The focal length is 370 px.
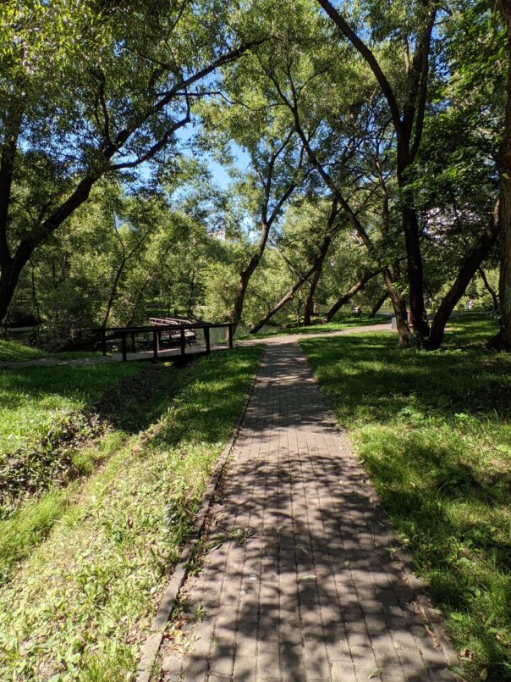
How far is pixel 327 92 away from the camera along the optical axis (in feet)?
43.8

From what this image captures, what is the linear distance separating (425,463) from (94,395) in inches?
234

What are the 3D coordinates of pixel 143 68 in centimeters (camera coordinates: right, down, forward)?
(-221, -535, 683)

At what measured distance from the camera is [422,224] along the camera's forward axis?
10.5 m

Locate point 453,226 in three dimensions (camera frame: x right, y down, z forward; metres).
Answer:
(4.86, -2.86, 9.42)

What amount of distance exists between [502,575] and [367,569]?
0.95 meters

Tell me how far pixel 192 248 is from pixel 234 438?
23.6 meters

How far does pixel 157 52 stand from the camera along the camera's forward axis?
23.8ft

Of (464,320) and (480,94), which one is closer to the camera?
(480,94)

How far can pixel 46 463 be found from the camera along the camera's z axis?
5092 millimetres

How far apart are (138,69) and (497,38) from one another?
6464 mm

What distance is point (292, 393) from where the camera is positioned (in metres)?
8.22

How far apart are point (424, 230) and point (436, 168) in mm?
2348

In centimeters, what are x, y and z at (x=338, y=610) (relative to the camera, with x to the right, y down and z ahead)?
(58, 191, 281)

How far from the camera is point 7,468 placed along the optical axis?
4530 mm

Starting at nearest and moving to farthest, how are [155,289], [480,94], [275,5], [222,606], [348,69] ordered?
[222,606] < [480,94] < [275,5] < [348,69] < [155,289]

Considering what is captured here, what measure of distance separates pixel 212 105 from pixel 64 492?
1499 cm

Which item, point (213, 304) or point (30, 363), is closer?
point (30, 363)

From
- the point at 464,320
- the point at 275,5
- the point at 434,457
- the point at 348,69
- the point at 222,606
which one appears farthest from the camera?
the point at 464,320

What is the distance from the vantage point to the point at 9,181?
10.8m

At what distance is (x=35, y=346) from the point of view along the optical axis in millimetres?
20355

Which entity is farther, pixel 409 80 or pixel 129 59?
pixel 409 80

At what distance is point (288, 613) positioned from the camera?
9.12 ft
